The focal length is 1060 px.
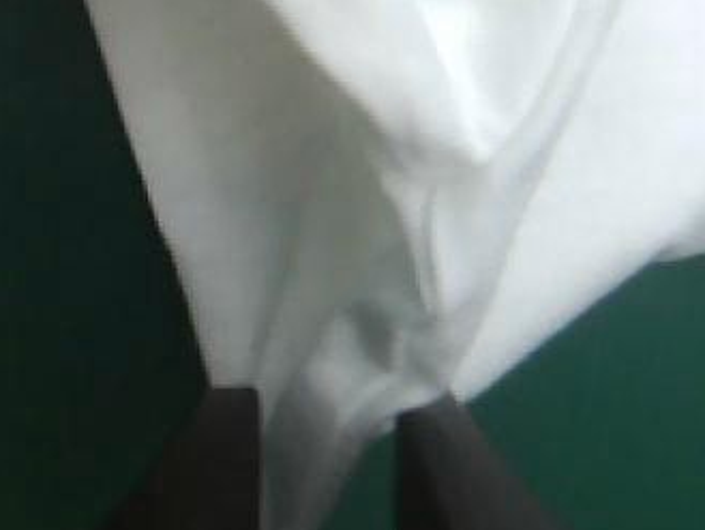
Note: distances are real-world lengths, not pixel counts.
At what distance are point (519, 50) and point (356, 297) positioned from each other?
1.41 inches

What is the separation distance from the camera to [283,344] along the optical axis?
136mm

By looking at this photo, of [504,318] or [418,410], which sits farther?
[504,318]

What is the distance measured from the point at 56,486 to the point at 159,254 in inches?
1.48

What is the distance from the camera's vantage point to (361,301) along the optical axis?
0.384 feet

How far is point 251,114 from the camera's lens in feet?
0.443

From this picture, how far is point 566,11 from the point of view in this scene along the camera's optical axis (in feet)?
0.310

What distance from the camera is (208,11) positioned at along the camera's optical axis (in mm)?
131

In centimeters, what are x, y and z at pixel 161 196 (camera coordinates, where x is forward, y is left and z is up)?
(13.9, 2.5, 0.9)

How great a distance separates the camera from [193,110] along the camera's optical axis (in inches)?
5.32

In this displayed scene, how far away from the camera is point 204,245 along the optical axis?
14.0 centimetres

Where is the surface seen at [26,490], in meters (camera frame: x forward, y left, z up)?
(0.154, 0.047, -0.032)

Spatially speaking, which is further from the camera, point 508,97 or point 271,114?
point 271,114

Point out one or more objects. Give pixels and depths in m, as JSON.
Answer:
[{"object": "T-shirt", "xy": [506, 22], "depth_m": 0.094}]

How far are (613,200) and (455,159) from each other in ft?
0.185

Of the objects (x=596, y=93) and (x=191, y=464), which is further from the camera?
(x=596, y=93)

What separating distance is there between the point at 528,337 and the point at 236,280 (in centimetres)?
4.2

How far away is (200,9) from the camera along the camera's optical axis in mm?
131
